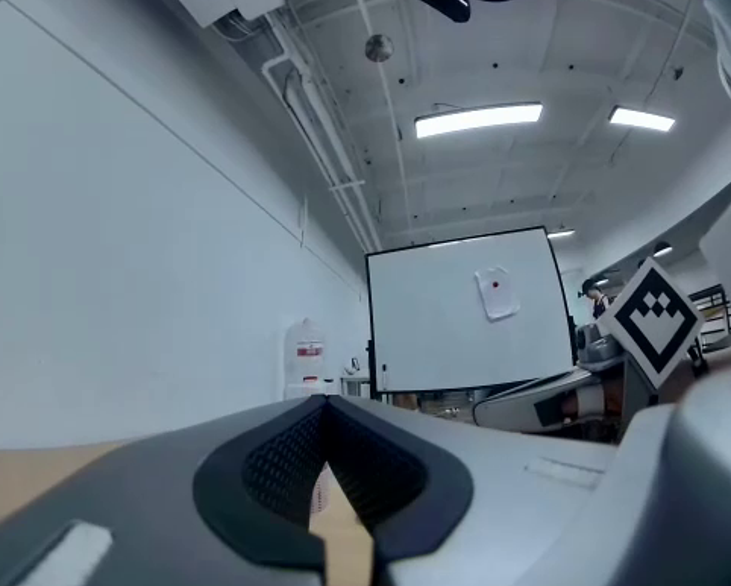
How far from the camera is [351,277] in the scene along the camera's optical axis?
3.505 m

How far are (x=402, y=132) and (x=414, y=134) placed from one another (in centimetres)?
16.1

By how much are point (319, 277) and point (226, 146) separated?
1.477m

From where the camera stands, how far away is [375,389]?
4.143 ft

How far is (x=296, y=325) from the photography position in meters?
1.632

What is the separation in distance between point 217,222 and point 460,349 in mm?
1458

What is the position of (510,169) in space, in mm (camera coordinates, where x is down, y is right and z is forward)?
(-1951, 2407, 3246)

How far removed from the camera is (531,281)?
1171mm

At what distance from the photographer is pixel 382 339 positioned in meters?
1.313

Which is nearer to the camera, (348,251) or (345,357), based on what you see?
(345,357)

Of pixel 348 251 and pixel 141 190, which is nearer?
pixel 141 190

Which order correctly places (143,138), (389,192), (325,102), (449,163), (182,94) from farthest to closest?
(389,192) → (449,163) → (325,102) → (182,94) → (143,138)

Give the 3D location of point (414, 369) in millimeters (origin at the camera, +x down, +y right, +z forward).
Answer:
(418, 277, 1237)

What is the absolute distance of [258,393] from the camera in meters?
1.197

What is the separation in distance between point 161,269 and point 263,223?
0.848 m

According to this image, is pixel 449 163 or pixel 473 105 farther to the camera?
pixel 449 163

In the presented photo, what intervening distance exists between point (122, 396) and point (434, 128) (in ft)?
8.046

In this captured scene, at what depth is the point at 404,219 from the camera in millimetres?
4364

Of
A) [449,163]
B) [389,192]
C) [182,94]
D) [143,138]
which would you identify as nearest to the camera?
[143,138]

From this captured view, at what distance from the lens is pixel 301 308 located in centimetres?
184.8

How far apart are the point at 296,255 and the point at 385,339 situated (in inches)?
42.16

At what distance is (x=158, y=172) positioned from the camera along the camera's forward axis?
2.126 feet

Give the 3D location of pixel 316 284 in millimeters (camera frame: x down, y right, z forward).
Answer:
(-83, -483, 2215)
